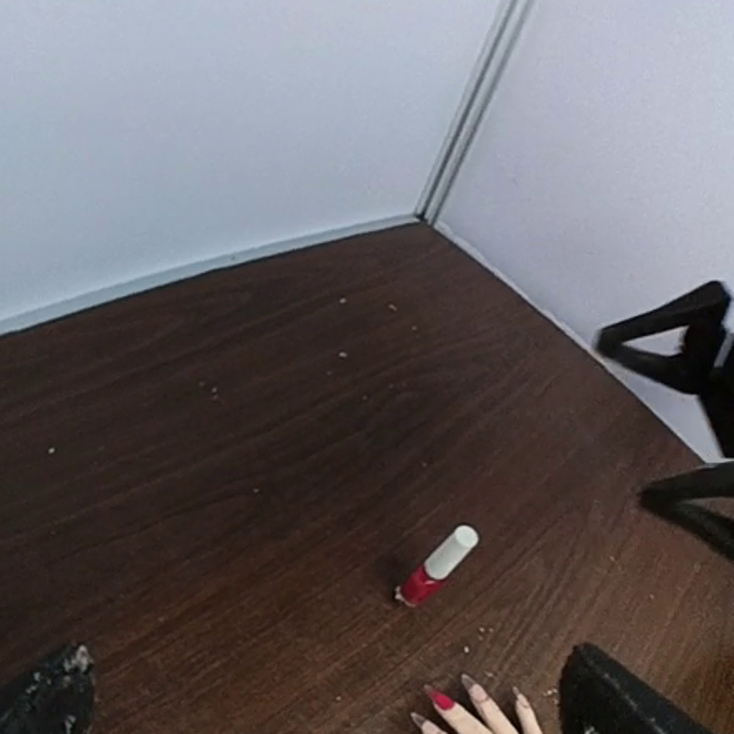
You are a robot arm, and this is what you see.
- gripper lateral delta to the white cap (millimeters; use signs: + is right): +79
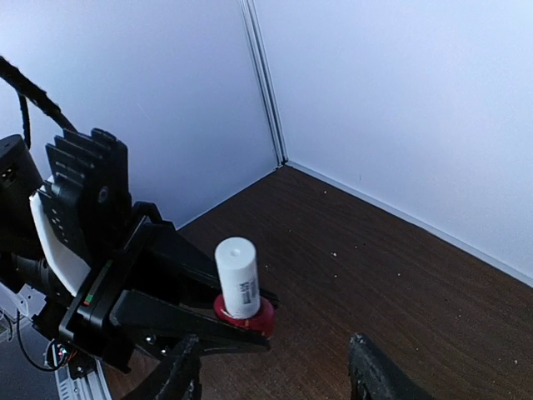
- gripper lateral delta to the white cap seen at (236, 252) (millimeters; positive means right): -14
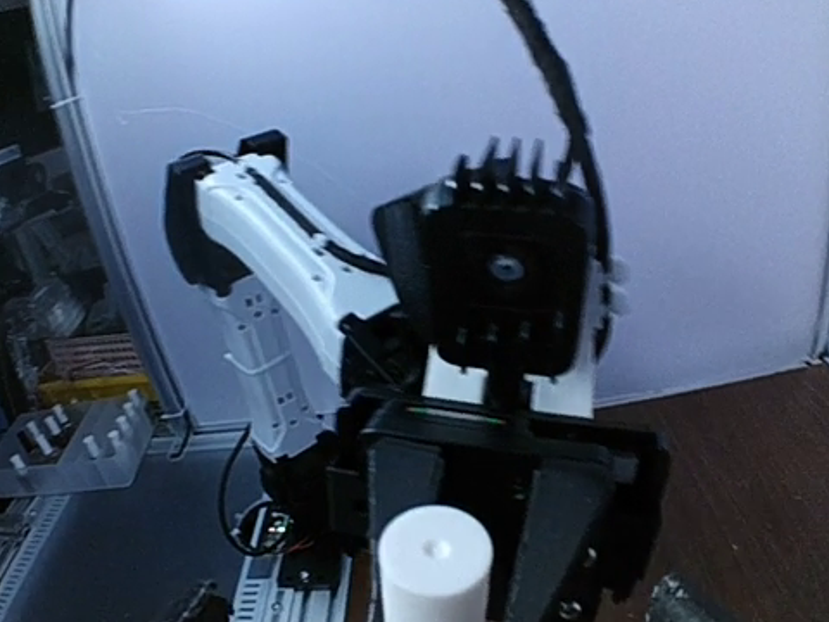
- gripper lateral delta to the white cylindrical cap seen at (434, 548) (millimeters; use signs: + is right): -1
